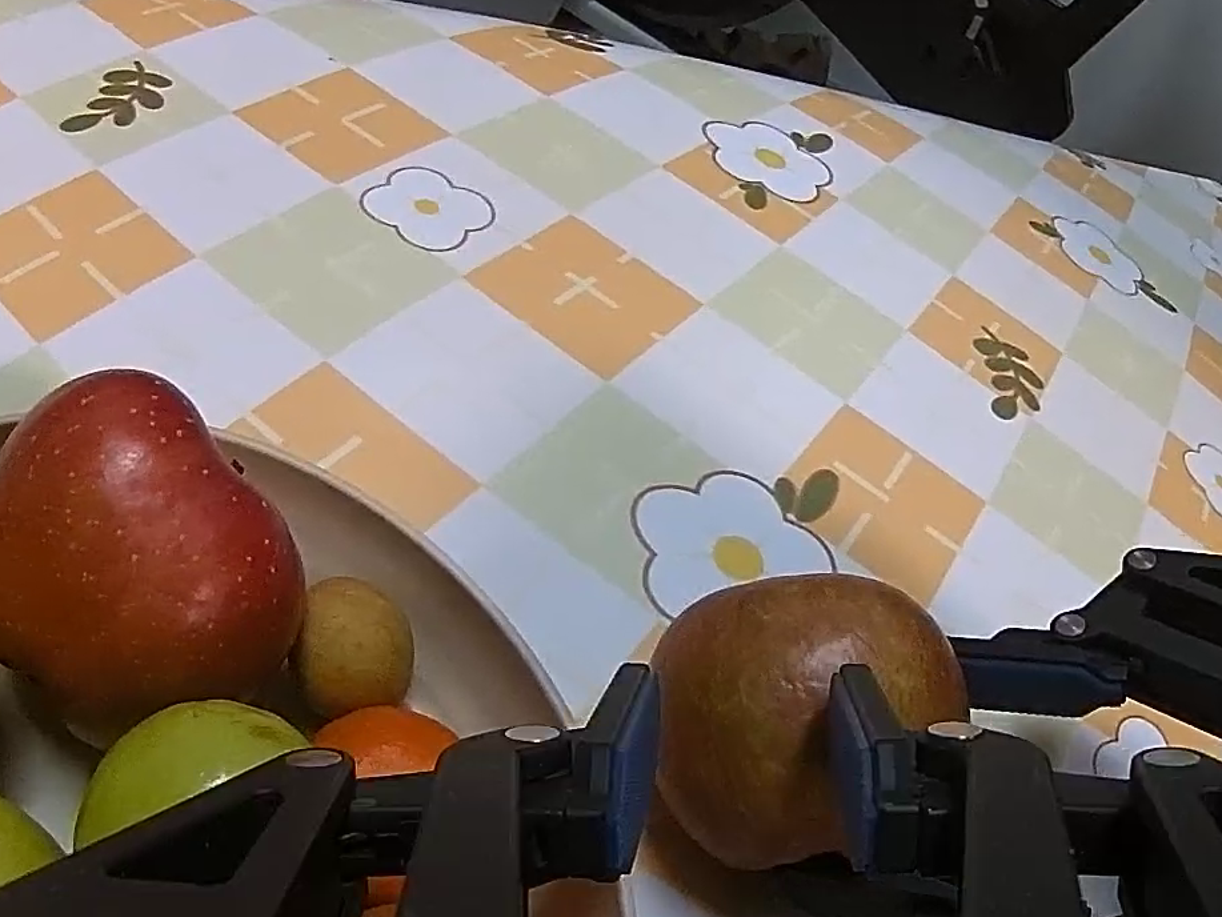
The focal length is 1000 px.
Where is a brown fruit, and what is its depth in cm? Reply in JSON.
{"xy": [746, 663], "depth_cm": 16.5}
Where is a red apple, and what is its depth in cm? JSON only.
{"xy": [132, 573], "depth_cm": 13.0}
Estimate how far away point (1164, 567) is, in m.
0.215
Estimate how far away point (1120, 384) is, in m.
0.388
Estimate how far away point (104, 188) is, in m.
0.243
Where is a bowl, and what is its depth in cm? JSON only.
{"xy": [480, 675], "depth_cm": 18.4}
